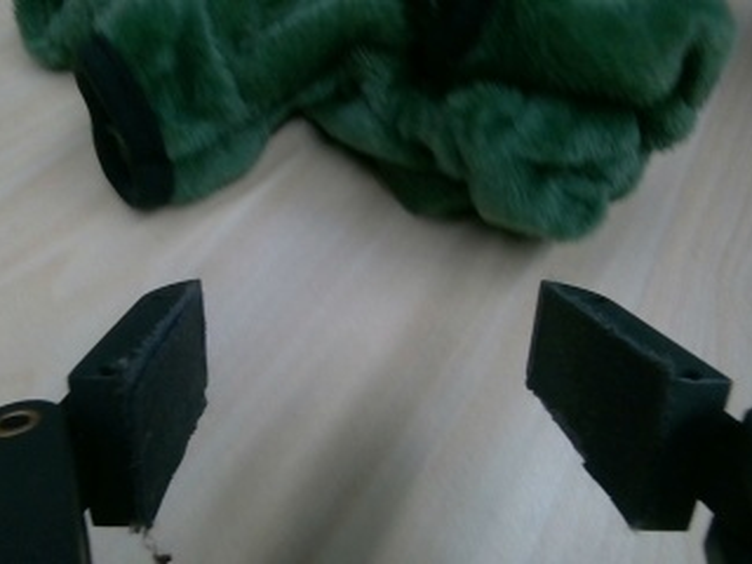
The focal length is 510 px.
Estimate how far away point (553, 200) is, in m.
0.14
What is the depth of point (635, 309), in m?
0.16
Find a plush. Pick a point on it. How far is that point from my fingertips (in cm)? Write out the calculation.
Where the fingertips would meet: pixel (367, 316), depth ≈ 11.4 cm
Plush: pixel (482, 130), depth ≈ 13.6 cm
Ahead = object depth - fingertip depth = 13.6 - 11.4 = 2.2 cm
Right of the fingertips ≈ 3.3 cm
Down from the fingertips ≈ -4.8 cm
Total distance = sqrt(ahead^2 + right^2 + down^2) = sqrt(2.2^2 + 3.3^2 + (-4.8)^2) = 6.2 cm
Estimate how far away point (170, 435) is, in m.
0.08
